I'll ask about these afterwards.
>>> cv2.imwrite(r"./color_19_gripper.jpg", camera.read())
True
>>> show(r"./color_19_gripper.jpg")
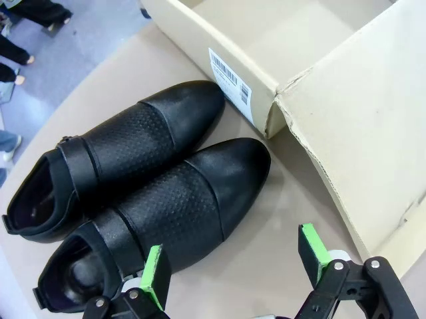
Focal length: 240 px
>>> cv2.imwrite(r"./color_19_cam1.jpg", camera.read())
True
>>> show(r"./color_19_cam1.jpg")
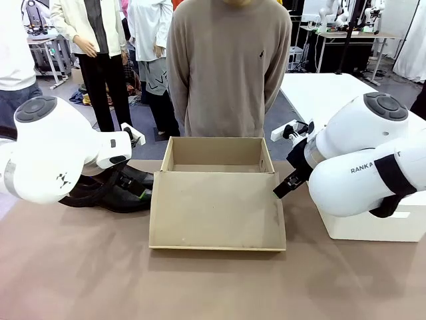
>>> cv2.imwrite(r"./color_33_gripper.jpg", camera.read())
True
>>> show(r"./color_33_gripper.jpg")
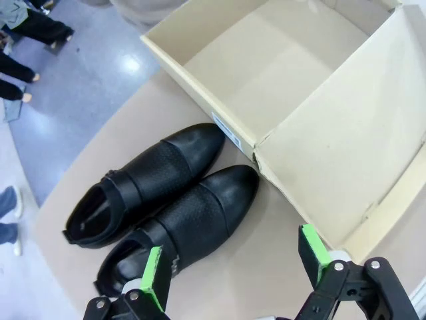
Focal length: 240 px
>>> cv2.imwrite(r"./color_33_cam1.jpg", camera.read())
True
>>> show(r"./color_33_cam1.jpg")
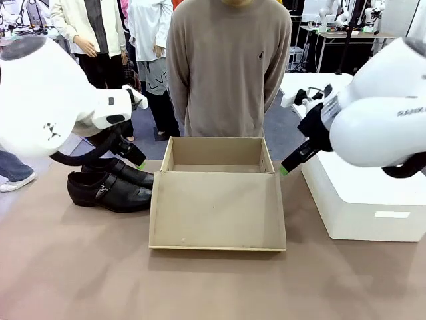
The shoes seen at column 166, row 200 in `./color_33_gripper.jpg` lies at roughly 317 mm from the camera.
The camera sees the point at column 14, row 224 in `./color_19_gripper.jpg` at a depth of 188 mm.
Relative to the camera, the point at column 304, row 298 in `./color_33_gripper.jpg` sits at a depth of 315 mm.
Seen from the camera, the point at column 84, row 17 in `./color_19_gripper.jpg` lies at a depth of 1514 mm.
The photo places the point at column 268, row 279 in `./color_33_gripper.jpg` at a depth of 330 mm.
